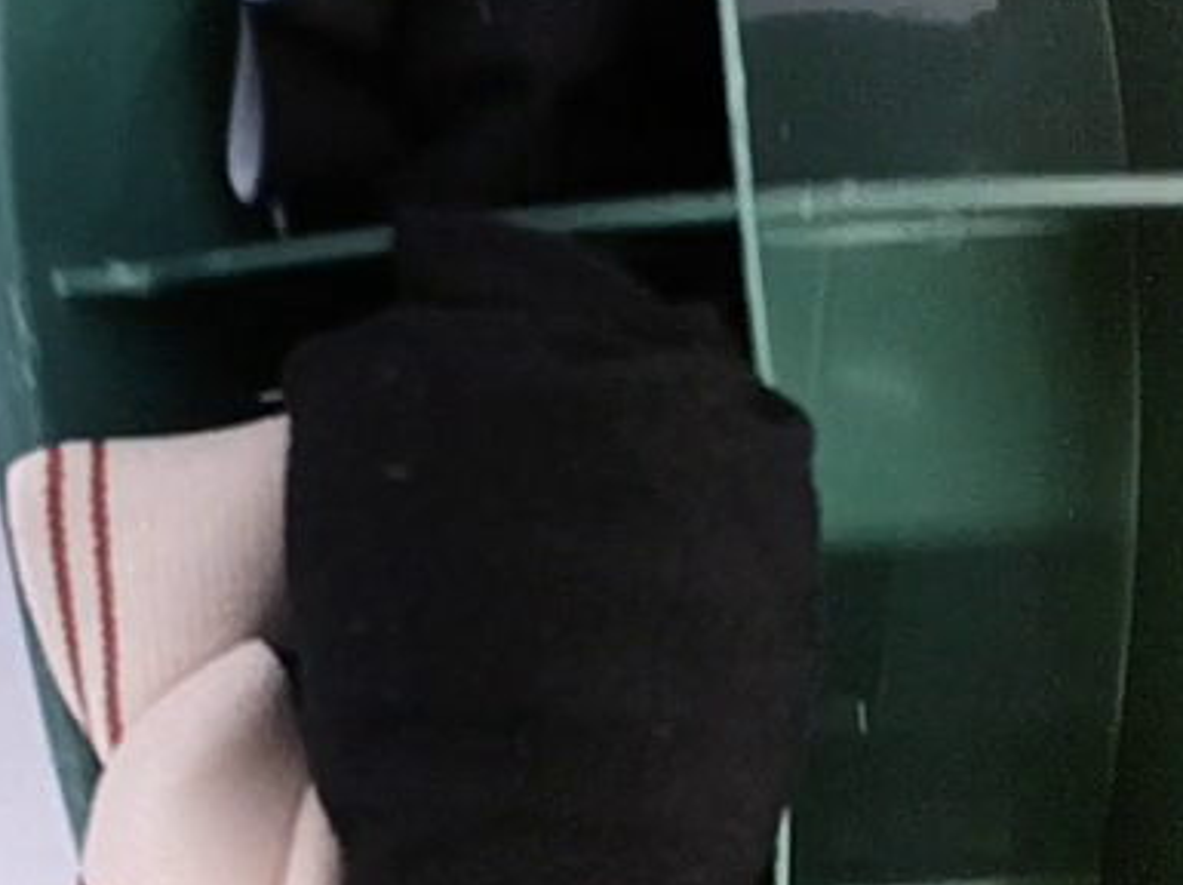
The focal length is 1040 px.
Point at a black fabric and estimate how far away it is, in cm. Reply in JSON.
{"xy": [557, 523], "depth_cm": 7.7}
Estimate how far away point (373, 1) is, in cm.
10.6
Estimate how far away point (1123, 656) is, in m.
0.15
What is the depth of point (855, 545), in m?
0.15
